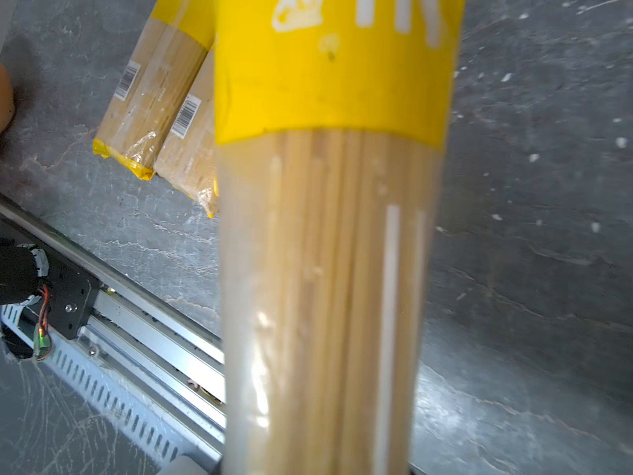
Q1. Estimate depth: the surface at (x=84, y=427). (Unit: cm)
A1. 29 cm or so.

Q2. Which object lies further away from the lens, the surface at (x=561, y=373) or the surface at (x=119, y=177)?
A2. The surface at (x=119, y=177) is further away.

Q3. Is the distance from the camera to the surface at (x=67, y=147) greater than the distance to the surface at (x=167, y=286)?
A3. yes

Q4. How long would a straight line from the surface at (x=167, y=286) to the surface at (x=159, y=272) be, in cm?
A4. Close to 2 cm.

Q5. How far are the surface at (x=67, y=147) and the surface at (x=561, y=373) from each other, in cm?
A5. Somewhere around 55 cm.

Q6. In this picture, how far from the camera is the surface at (x=76, y=401), in cm?
A6. Around 29 cm.

